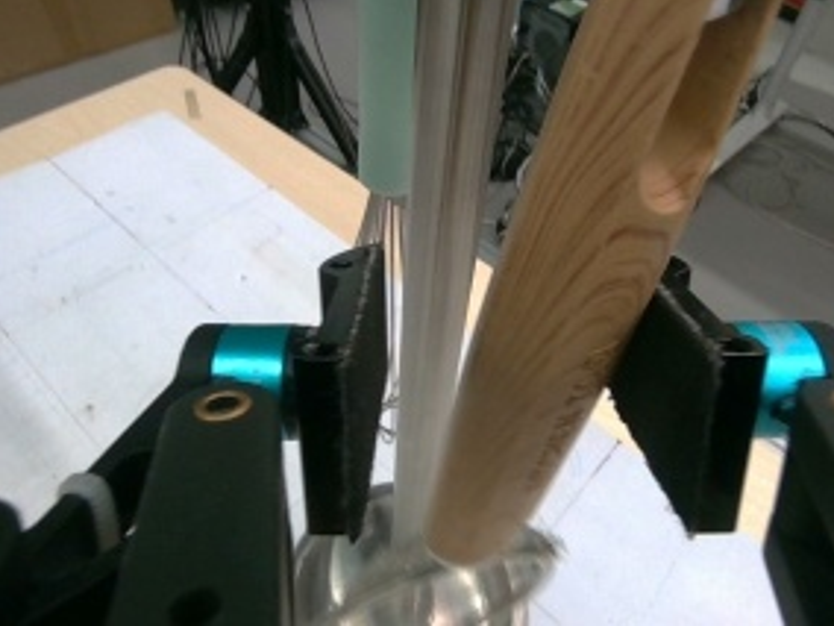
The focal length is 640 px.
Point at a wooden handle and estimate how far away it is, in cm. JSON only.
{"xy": [600, 198], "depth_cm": 7.9}
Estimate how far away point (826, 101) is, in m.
2.070
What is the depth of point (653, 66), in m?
0.071
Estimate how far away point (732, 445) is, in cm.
7.7
